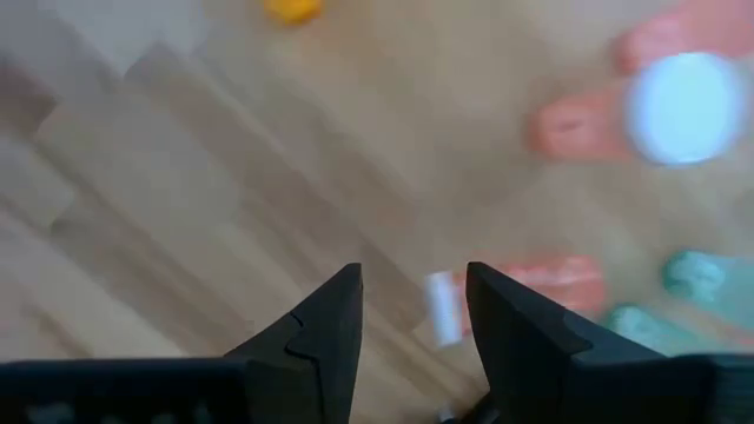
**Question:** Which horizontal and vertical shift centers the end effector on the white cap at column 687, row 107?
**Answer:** 6.0 centimetres to the right and 4.8 centimetres up

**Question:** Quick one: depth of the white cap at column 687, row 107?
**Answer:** 8.8 centimetres

